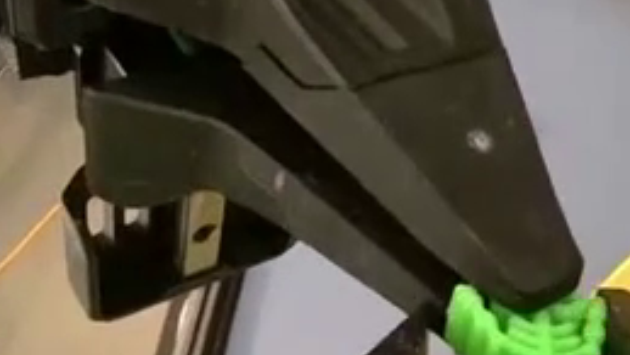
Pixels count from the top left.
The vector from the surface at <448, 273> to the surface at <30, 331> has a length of 266.0 cm.
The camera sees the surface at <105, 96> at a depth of 13.1 cm.
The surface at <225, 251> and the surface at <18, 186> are 322.6 cm apart.
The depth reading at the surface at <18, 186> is 322.4 cm.
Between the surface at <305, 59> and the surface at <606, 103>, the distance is 33.6 cm.
